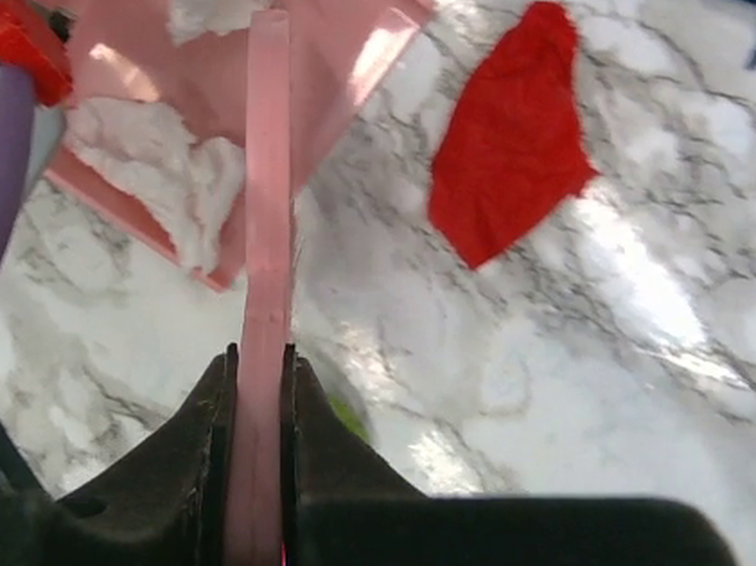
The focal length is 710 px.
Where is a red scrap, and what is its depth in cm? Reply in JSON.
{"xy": [510, 159], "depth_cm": 26.6}
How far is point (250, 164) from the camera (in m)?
0.153
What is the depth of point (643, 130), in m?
0.257
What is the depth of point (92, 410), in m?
0.343
